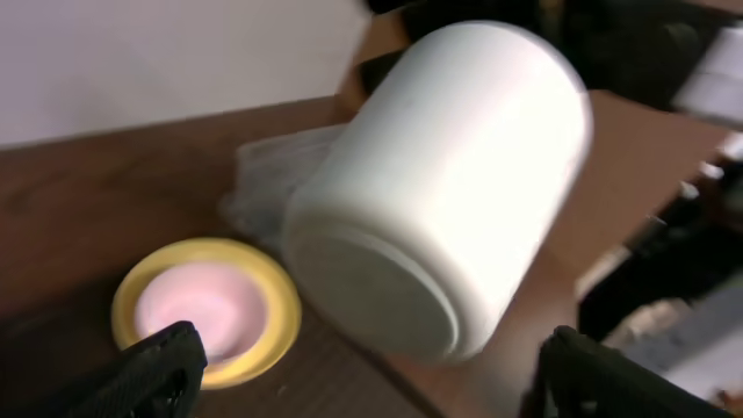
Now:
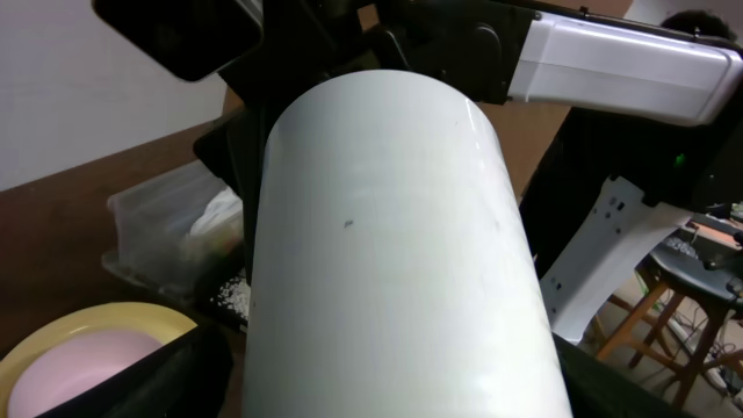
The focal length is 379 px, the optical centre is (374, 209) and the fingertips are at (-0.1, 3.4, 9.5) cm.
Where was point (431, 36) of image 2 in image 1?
[612, 25]
